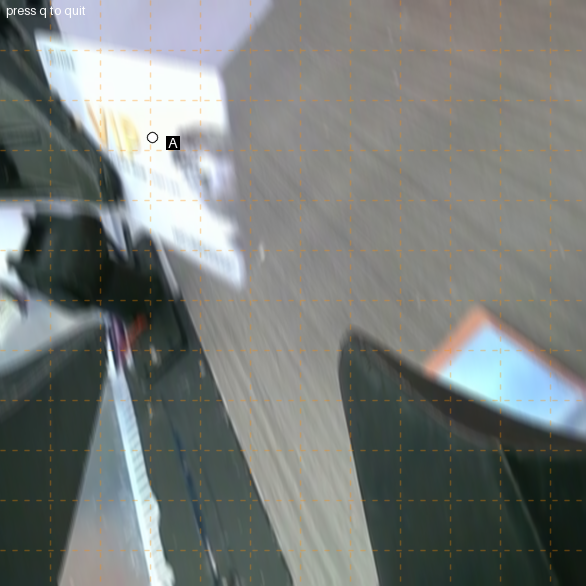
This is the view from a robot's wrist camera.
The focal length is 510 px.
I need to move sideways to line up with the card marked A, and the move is 17 mm to the left.
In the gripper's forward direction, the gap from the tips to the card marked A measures 26 mm.
